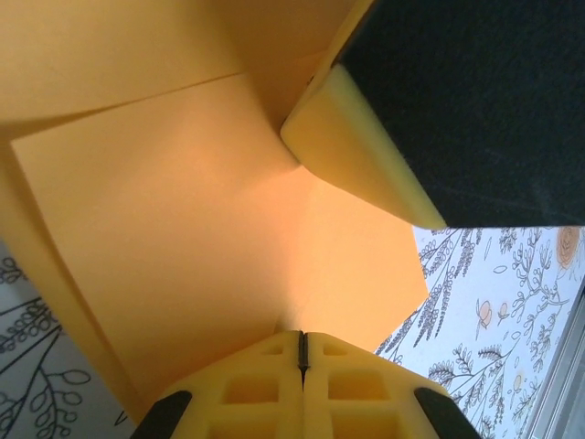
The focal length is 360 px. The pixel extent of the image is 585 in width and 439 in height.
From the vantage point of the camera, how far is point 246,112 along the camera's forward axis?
0.081 meters

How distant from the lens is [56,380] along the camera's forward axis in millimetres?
65

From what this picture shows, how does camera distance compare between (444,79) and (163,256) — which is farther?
(163,256)

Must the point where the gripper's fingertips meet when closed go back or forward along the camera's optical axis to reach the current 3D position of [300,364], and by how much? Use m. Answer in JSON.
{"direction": "back", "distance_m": 0.021}

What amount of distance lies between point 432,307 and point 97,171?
0.405ft

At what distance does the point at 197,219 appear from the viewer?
7.7 centimetres

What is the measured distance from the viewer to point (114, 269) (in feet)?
0.221

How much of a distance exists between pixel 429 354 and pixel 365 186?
0.100 metres

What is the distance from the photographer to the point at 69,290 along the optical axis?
64 millimetres

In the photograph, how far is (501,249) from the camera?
0.168 metres

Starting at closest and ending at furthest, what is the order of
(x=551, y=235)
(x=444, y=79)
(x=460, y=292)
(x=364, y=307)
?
(x=444, y=79)
(x=364, y=307)
(x=460, y=292)
(x=551, y=235)

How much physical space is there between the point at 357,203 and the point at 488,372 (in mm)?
130

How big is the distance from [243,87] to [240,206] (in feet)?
0.088

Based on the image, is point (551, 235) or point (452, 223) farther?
point (551, 235)

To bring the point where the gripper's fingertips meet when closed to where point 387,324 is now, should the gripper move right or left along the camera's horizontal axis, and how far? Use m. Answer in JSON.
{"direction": "right", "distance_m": 0.029}

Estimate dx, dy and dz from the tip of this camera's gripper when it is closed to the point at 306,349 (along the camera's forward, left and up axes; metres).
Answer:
(-0.015, -0.001, 0.006)

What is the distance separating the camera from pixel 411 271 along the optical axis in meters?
0.126

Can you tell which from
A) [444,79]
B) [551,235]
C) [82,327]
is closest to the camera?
[444,79]

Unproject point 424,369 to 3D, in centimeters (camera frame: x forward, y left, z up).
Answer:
(13.9, -5.1, -5.9)

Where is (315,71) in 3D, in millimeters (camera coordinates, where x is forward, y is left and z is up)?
(83, -5, 35)

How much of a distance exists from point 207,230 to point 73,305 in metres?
0.029

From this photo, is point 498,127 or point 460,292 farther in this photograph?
point 460,292

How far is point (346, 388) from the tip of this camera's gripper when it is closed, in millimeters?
24

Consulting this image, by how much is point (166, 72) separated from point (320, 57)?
41 mm

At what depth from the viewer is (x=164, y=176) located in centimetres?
7.1

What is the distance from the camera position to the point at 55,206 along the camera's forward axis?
60mm

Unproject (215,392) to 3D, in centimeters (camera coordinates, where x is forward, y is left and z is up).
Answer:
(6.4, 1.5, -3.1)
